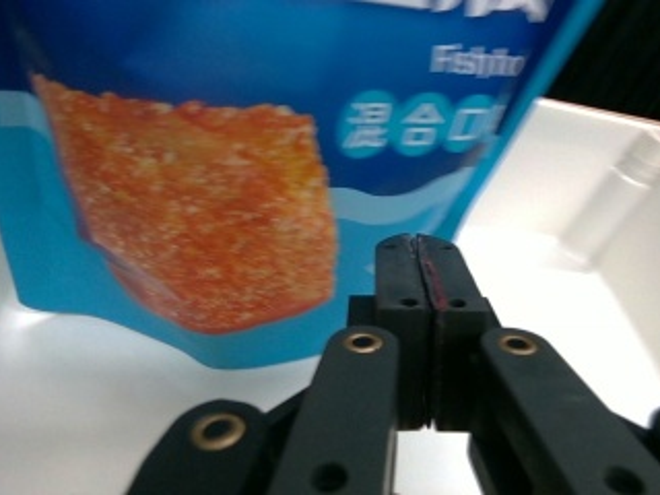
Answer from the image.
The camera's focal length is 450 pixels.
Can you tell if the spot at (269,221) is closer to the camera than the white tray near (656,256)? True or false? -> True.
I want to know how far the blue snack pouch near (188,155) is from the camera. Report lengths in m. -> Maybe 0.095 m.
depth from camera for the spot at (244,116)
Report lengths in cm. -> Depth: 9.2 cm.
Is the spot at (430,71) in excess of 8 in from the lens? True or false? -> False.
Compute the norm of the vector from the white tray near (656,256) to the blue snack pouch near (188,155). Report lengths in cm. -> Roughly 22.9 cm.
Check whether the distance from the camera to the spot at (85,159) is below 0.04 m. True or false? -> False.
